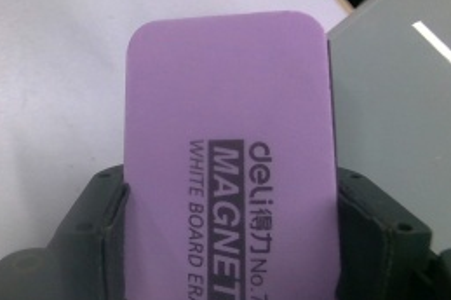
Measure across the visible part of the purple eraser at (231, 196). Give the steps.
Physical size ≈ 4.1 cm
Endpoints: (131, 196), (335, 196)
Size in the image = 335 - 131 = 204 px
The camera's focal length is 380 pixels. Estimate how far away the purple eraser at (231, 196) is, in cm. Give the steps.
Depth = focal length · physical size / size in the image = 380 · 4.1 / 204 = 7.6 cm
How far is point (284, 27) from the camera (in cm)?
8.1
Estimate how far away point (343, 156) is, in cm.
10.6
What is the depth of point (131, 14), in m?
0.229
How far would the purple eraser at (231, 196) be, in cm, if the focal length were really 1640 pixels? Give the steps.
Depth = focal length · physical size / size in the image = 1640 · 4.1 / 204 = 33.0 cm
